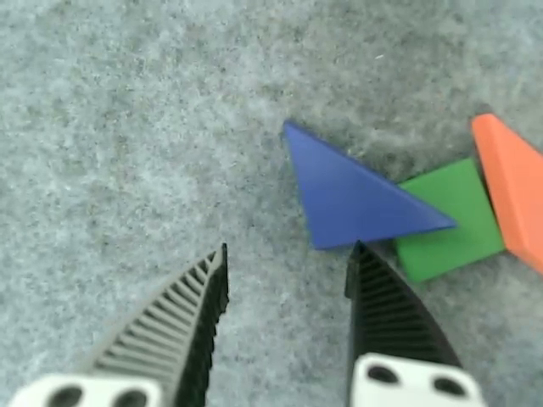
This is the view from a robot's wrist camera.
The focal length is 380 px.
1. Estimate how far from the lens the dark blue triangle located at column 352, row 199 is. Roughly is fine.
Approximately 5 inches
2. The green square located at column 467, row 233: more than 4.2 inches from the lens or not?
Yep
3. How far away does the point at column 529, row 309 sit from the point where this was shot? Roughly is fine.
Approximately 6 inches
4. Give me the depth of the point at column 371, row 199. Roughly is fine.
Approximately 5 inches
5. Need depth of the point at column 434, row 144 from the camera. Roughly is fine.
Approximately 6 inches
